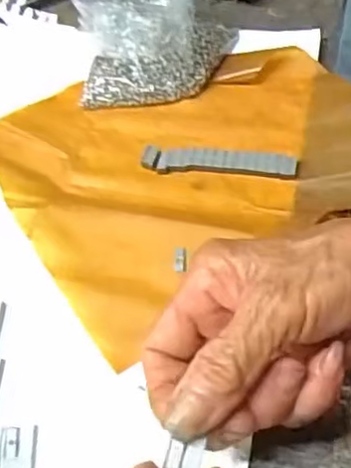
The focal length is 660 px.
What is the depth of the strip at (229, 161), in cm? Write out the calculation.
Endpoints: (140, 158), (298, 165)
True size ≈ 8.6 cm
Size in the image = √((298 − 140)² + (165 − 158)²) = 158 px
Distance = focal length × true size ÷ size in the image = 660 × 8.6 ÷ 158 = 35.9 cm
